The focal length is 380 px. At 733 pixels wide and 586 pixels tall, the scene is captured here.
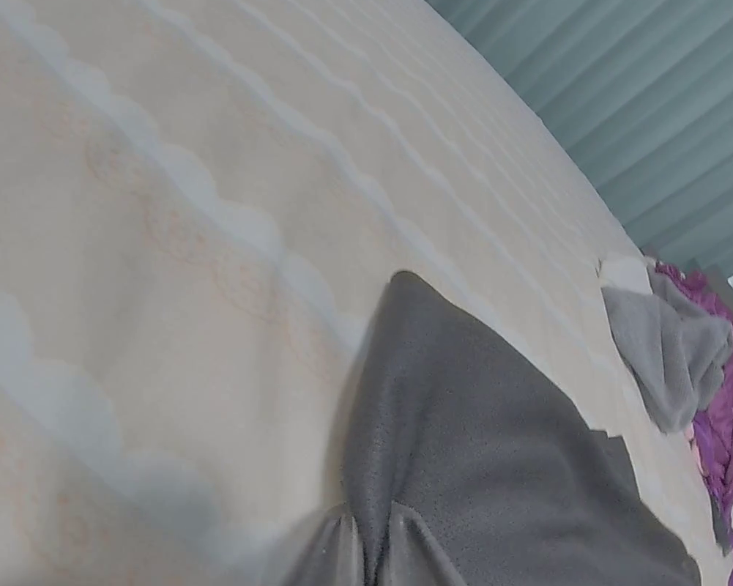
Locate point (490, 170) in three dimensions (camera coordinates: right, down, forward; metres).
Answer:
(0.116, -0.116, 0.339)

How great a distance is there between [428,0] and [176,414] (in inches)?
64.50

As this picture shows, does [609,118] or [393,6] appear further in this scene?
[609,118]

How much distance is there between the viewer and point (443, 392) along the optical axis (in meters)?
0.129

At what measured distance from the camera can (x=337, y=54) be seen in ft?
0.846

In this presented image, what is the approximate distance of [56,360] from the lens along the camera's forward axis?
0.069 m

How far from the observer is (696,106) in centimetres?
104.1

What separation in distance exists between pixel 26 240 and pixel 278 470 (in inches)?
3.43

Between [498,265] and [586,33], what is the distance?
4.700ft

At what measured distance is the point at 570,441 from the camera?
0.158 metres

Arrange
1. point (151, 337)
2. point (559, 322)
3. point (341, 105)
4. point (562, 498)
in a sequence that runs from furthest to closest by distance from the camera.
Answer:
point (559, 322) → point (341, 105) → point (562, 498) → point (151, 337)

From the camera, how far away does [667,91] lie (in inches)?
42.04

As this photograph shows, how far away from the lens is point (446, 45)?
2.122 ft

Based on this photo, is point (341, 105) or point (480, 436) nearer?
point (480, 436)

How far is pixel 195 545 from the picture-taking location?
67 mm

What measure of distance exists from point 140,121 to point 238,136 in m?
0.039

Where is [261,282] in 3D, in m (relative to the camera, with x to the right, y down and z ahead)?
(-0.032, -0.003, 0.116)

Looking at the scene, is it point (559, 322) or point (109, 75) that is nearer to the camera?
point (109, 75)

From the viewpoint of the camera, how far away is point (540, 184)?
1.530ft

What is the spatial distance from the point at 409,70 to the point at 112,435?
1.301ft

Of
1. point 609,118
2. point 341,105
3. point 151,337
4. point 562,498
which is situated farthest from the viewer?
point 609,118

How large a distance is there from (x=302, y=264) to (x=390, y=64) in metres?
0.285

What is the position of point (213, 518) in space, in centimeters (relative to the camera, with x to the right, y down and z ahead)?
(-3.4, 5.0, 7.3)
